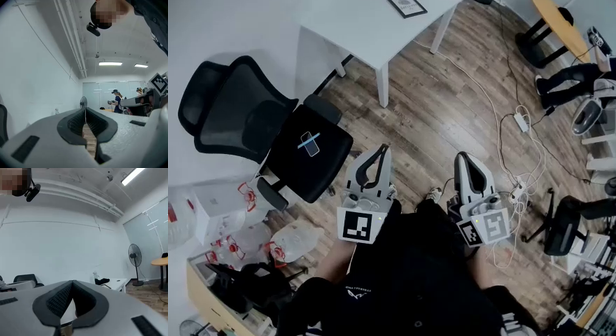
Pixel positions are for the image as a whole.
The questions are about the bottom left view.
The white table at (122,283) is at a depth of 0.9m.
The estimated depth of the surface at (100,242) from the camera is 1.8m.
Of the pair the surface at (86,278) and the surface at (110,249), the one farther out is the surface at (110,249).
